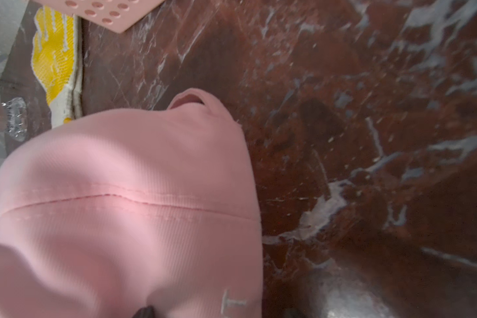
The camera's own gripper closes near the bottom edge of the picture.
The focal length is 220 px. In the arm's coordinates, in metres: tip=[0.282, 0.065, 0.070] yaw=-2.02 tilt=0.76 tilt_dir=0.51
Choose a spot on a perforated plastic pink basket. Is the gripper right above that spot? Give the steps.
Perforated plastic pink basket: at (113, 9)
Spot straight below the gripper: (218, 317)
Gap right in the picture ≈ -0.148 m
Gap up in the picture ≈ 0.198 m
Picture right, in the arm's axes = (cos(yaw), sin(yaw)) = (cos(-2.02), sin(-2.02)) = (-0.434, -0.901)
Picture up, in the arm's axes = (-sin(yaw), cos(yaw)) = (0.901, -0.434)
Move = gap right × picture right + gap up × picture up = -0.148 × (-0.434, -0.901) + 0.198 × (0.901, -0.434) = (0.243, 0.047) m
Goal = tip + move = (0.282, 0.065) + (0.243, 0.047) = (0.525, 0.112) m
Distance to move = √(0.243² + 0.047²) = 0.248 m
Lined up (within 0.02 m)? 0.248 ≥ 0.02, so no
